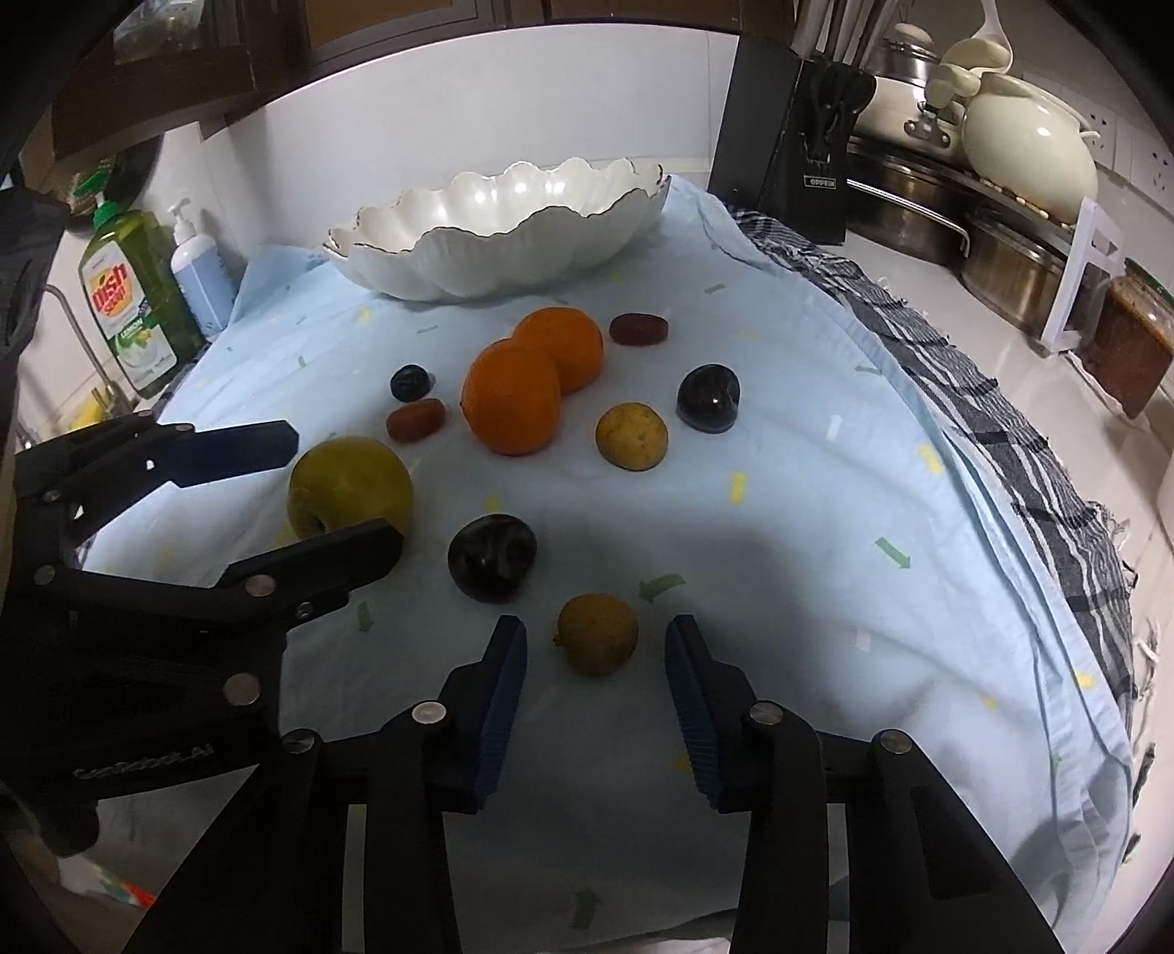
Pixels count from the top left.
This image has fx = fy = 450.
- 3D dist the small tan longan near (597, 633) to the black knife block near (788, 139): 44.0 cm
- 3D dist the reddish-brown jujube near (639, 327) to the glossy dark plum near (706, 398): 7.6 cm
- 3D dist the pale blue cloth near (807, 588) to the small dark plum near (412, 382): 20.4 cm
- the glossy dark plum near (706, 398) width (real): 2.6 cm
- more remote of the glossy dark plum near (706, 398) and the black knife block: The black knife block
